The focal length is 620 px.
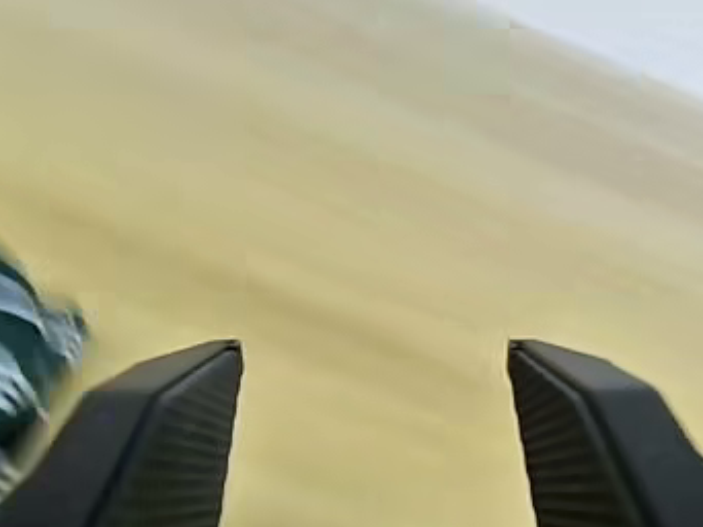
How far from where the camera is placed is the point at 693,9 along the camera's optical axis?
0.526 metres

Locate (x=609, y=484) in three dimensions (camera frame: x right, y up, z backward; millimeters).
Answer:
(27, -23, -62)

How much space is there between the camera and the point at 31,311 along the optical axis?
6.48 inches

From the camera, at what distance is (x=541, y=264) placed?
0.286 meters

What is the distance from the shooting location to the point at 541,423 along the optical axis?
83 mm

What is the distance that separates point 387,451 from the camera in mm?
174

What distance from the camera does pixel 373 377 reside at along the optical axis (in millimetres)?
196

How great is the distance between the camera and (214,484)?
0.090m

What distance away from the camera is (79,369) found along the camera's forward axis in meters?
0.163

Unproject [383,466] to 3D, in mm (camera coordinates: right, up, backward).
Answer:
(9, -56, -170)

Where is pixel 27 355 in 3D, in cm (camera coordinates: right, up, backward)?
(-7.9, -2.3, -15.5)

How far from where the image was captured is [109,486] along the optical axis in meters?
0.061
